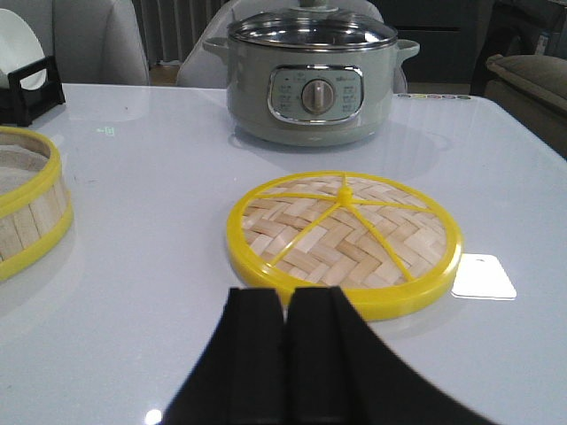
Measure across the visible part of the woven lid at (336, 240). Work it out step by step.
True size ≈ 20.6 cm
Endpoints: (229, 219), (456, 264)
Size in the image = √((456 - 229)² + (264 - 219)²) = 231 px
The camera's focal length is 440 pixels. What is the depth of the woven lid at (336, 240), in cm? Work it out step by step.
Distance from the camera = focal length · true size / size in the image = 440 · 20.6 / 231 = 39.2 cm
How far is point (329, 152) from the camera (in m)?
0.61
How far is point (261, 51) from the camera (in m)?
0.54
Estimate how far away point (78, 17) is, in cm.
94.7
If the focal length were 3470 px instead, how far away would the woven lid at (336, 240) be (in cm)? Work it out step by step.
Distance from the camera = focal length · true size / size in the image = 3470 · 20.6 / 231 = 309.4 cm
